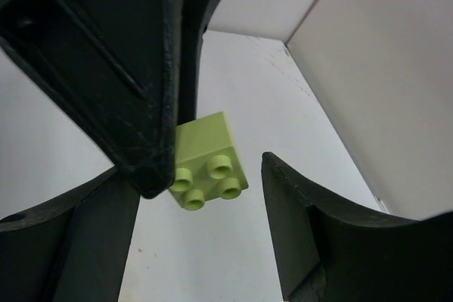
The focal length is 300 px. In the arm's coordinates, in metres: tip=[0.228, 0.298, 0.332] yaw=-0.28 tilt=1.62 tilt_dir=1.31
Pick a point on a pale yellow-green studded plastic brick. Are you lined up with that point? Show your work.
Pale yellow-green studded plastic brick: pixel (209, 173)
Going straight down, the gripper lands at: (202, 161)
Error right in the picture ~ -0.005 m (measured parallel to the ground, though from here the point appears right of the landing spot)
Error up in the picture ~ -0.021 m
Picture right, in the arm's axes = (cos(yaw), sin(yaw)) = (cos(-0.28), sin(-0.28)) = (0.961, -0.276)
Picture up, in the arm's axes = (-sin(yaw), cos(yaw)) = (0.276, 0.961)
Move = error right * picture right + error up * picture up = -0.005 * (0.961, -0.276) + (-0.021) * (0.276, 0.961) = (-0.011, -0.019) m
Target = tip + move = (0.228, 0.298) + (-0.011, -0.019) = (0.217, 0.279) m
Distance to move = sqrt((-0.011)**2 + (-0.019)**2) = 0.022 m
Lined up (within 0.02 m)? 0.022 >= 0.02, so no
